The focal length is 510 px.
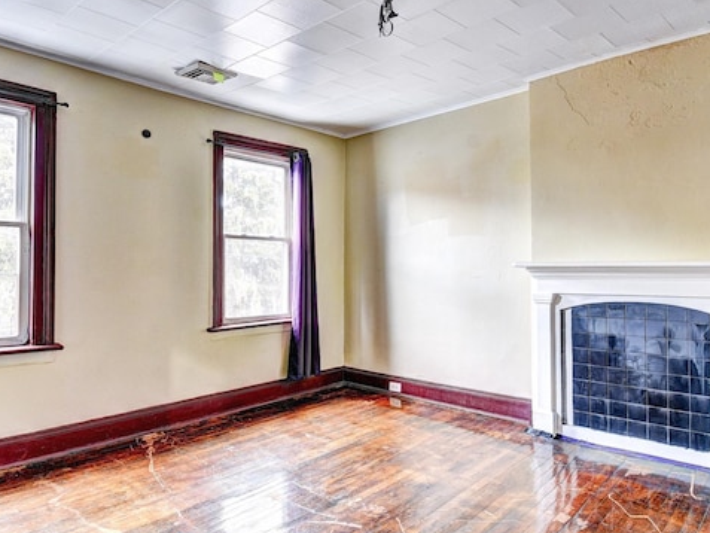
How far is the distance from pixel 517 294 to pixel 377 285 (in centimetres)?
155

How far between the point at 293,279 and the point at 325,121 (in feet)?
5.16

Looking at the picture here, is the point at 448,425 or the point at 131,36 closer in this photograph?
the point at 131,36

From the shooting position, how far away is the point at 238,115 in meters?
4.61

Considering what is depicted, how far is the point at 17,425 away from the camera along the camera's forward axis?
3.28 meters

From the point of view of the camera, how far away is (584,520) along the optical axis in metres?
2.53

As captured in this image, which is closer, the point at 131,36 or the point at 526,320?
the point at 131,36

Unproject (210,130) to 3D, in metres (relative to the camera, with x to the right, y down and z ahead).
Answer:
(-1.23, -1.16, 4.37)

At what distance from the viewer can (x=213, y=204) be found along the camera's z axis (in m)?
4.37

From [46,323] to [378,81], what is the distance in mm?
2893

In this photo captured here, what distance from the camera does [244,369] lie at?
458 cm

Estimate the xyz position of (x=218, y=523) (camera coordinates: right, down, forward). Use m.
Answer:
(-0.68, 1.28, 2.56)

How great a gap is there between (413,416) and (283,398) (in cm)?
130

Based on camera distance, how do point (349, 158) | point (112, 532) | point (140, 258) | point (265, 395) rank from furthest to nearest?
point (349, 158), point (265, 395), point (140, 258), point (112, 532)

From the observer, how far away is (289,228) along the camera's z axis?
5044 mm

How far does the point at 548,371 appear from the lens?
374cm

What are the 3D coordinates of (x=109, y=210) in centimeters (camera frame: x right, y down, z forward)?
(-177, -40, 372)

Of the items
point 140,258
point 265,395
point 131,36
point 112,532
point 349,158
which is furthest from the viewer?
point 349,158

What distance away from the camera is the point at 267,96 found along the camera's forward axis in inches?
168

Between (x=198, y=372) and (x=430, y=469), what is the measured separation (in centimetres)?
210

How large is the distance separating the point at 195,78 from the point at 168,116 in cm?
49

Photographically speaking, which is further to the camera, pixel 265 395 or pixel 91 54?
pixel 265 395

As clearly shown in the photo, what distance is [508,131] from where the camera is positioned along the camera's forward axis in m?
4.22
